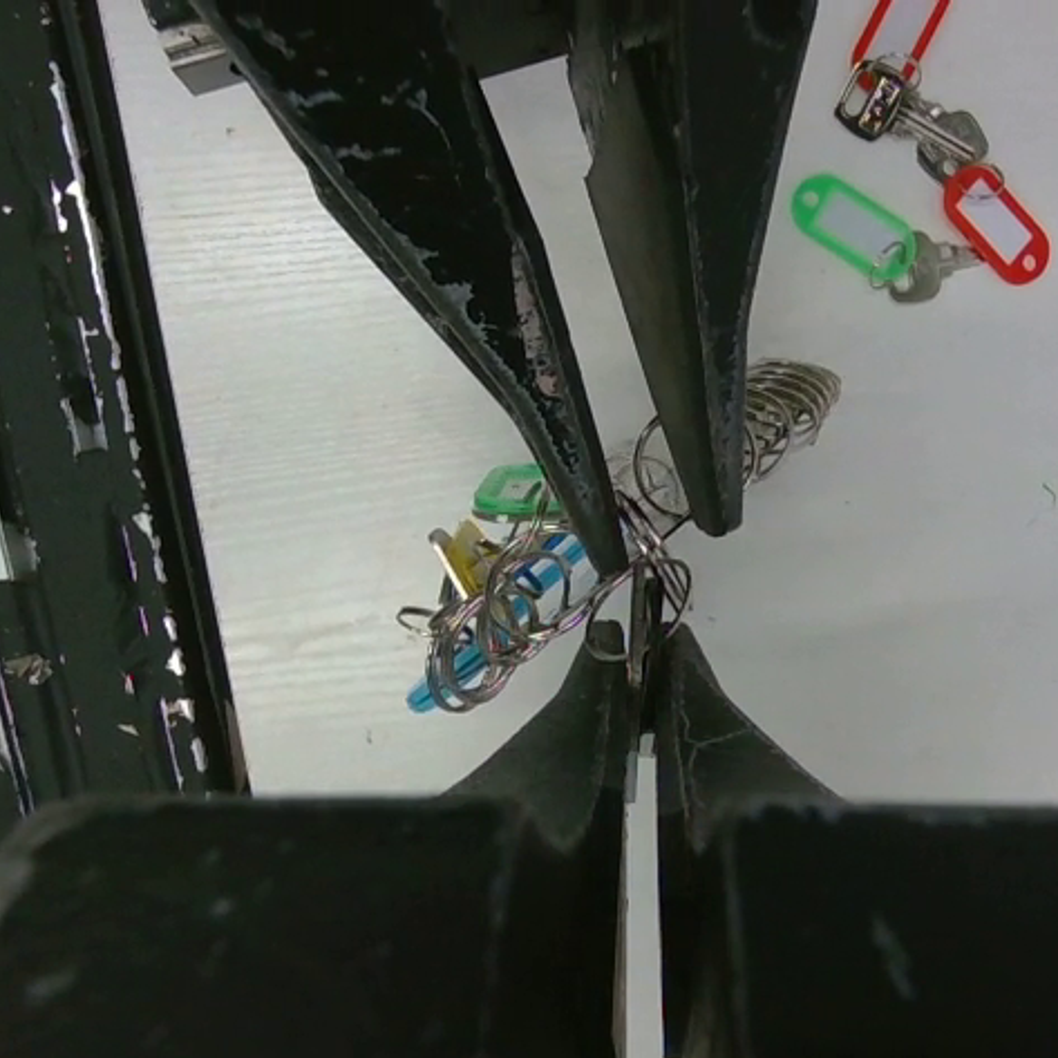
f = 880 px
Does the red tag near (983, 206) come before or after the image centre in a left-to-right scan?
=> after
To move the red tag near (983, 206) to the centre of the picture, should it be slid left or right?
=> left
